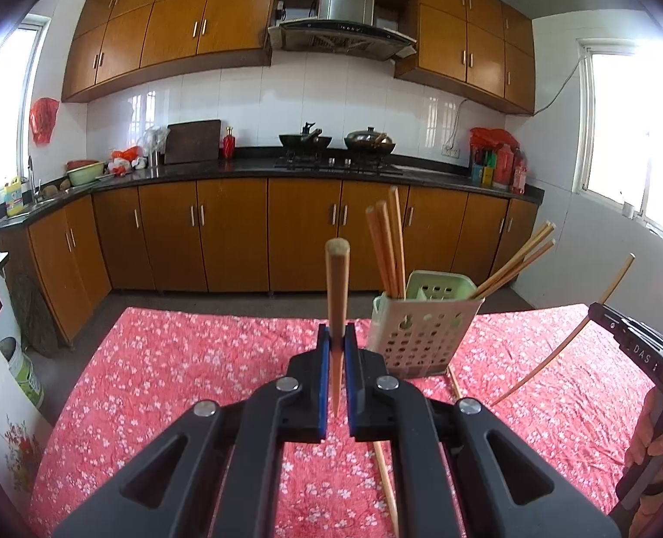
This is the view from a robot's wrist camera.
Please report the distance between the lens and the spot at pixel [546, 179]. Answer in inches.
roughly 55.2 inches
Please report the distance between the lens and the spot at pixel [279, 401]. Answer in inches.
roughly 2.7 inches
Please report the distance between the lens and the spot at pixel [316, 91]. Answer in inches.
roughly 58.8 inches
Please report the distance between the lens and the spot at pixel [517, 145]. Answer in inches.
roughly 62.1 inches
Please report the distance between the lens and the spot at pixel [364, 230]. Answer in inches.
roughly 55.9 inches
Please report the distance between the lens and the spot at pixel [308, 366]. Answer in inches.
roughly 3.5 inches
